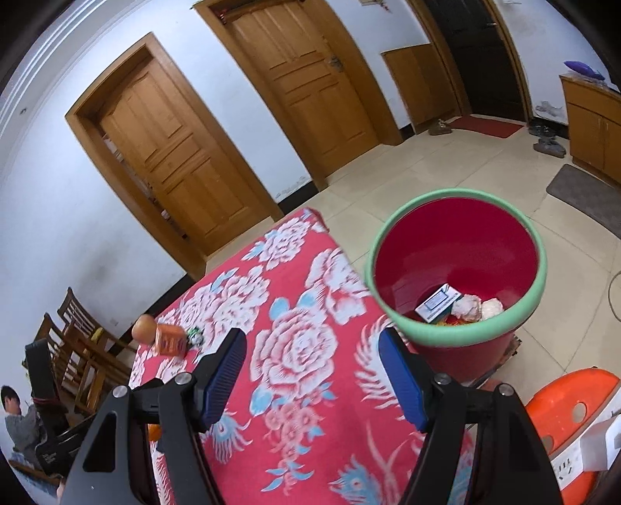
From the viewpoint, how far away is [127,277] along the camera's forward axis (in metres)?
1.690

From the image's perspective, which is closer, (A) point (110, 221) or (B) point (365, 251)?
(B) point (365, 251)

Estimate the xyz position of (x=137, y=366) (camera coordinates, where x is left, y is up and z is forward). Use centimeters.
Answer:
(41.1, -22.9, 41.9)

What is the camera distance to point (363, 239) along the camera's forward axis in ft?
4.056

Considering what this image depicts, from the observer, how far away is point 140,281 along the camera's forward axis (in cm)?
176.7

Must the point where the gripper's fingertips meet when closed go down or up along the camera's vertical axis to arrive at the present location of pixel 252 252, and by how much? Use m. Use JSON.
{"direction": "up", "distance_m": 0.072}

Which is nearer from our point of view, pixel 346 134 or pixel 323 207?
pixel 323 207

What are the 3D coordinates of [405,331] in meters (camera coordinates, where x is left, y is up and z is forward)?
(-0.091, -0.059, 0.214)

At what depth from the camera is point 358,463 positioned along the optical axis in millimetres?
138

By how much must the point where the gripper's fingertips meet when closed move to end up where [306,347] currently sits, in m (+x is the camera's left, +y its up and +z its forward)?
(0.006, -0.047, 0.119)

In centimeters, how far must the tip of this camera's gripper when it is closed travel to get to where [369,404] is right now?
9.9

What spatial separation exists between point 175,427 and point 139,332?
513 millimetres

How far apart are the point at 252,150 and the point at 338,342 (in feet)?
5.705

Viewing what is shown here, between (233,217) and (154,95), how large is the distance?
1.396 meters

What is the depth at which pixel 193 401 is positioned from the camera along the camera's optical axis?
6.6 cm

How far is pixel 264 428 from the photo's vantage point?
19.8cm

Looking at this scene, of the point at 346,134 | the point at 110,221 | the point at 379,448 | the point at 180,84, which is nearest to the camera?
the point at 379,448

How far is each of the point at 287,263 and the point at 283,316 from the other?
0.350ft

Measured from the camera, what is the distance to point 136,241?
159.8 cm

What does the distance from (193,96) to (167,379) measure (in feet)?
5.903

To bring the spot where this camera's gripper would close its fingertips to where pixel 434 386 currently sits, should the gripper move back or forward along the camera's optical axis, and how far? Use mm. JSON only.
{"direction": "back", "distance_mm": 59}

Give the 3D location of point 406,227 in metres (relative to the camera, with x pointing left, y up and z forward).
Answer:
(-0.148, 0.066, 0.347)

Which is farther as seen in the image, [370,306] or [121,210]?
[121,210]

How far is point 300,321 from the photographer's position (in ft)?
0.919

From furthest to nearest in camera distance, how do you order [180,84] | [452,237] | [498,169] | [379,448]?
[180,84] > [498,169] > [452,237] > [379,448]

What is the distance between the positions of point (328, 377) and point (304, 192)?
1850 millimetres

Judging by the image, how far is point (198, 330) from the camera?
36.7cm
